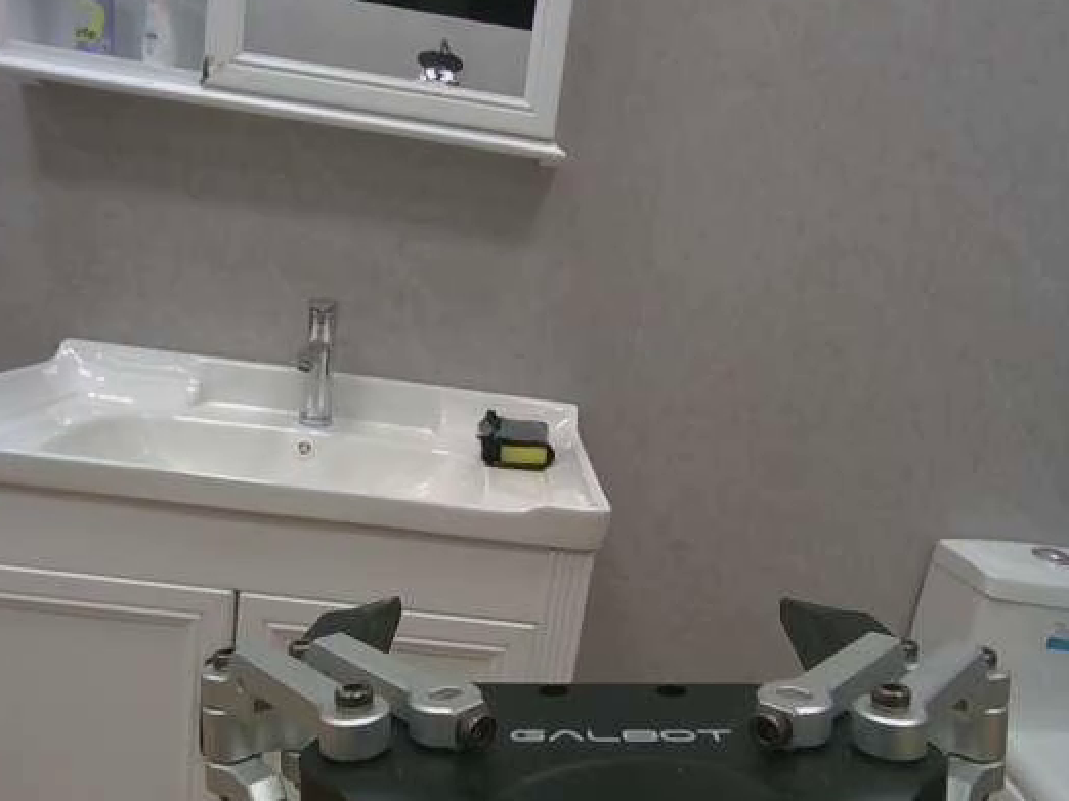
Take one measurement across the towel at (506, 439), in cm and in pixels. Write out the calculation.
Physical span ≈ 10.2 cm
Endpoints: (479, 437), (552, 444)
Apparent span = sqrt((552 - 479)^2 + (444 - 437)^2) = 73 px
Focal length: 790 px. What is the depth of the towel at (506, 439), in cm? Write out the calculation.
Depth = focal length * physical span / apparent span = 790 * 10.2 / 73 = 110.4 cm
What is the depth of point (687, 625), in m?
1.375
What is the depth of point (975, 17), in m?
1.181
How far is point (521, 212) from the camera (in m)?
1.196
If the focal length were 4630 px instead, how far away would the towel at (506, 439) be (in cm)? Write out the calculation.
Depth = focal length * physical span / apparent span = 4630 * 10.2 / 73 = 646.9 cm
